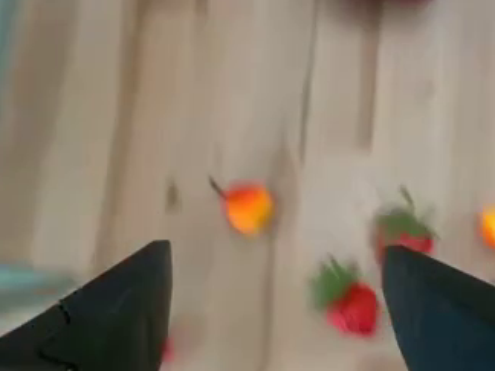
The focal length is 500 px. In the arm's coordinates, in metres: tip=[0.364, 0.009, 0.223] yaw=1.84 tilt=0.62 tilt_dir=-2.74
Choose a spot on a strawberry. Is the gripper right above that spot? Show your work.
Strawberry: pixel (346, 300)
Spot straight below the gripper: (282, 294)
Gap right in the picture ≈ 0.037 m
Gap up in the picture ≈ -0.004 m
Picture right, in the arm's axes = (cos(yaw), sin(yaw)) = (cos(1.84), sin(1.84)) = (-0.266, 0.964)
Picture up, in the arm's axes = (-sin(yaw), cos(yaw)) = (-0.964, -0.266)
Move = gap right × picture right + gap up × picture up = 0.037 × (-0.266, 0.964) + (-0.004) × (-0.964, -0.266) = (-0.006, 0.037) m
Target = tip + move = (0.364, 0.009) + (-0.006, 0.037) = (0.358, 0.046) m
Length of the move = √((-0.006)² + 0.037²) = 0.037 m
Lined up (within 0.02 m)? 0.037 ≥ 0.02, so no
